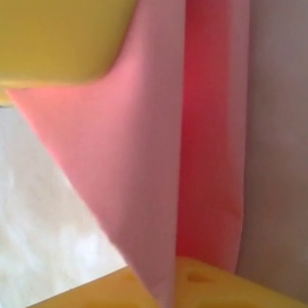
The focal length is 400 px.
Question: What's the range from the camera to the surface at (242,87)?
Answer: Maybe 8.4 cm.

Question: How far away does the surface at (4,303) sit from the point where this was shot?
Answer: Approximately 18.3 cm.

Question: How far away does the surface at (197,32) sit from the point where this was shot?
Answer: It's 8.3 cm away.

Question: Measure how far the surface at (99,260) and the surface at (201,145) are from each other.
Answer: Somewhere around 6.4 cm.

